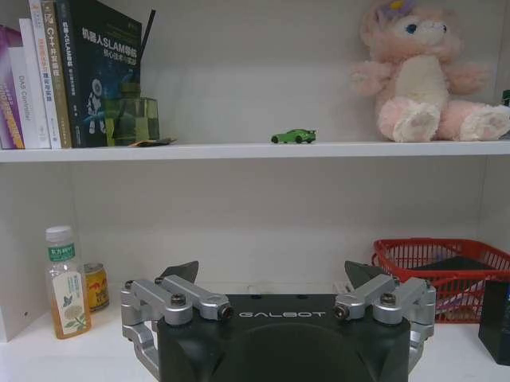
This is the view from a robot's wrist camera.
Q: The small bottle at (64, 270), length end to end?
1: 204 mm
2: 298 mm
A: 1
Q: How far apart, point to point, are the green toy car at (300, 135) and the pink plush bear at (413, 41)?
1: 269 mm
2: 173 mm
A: 1
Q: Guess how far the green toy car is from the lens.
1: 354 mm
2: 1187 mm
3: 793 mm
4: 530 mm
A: 4
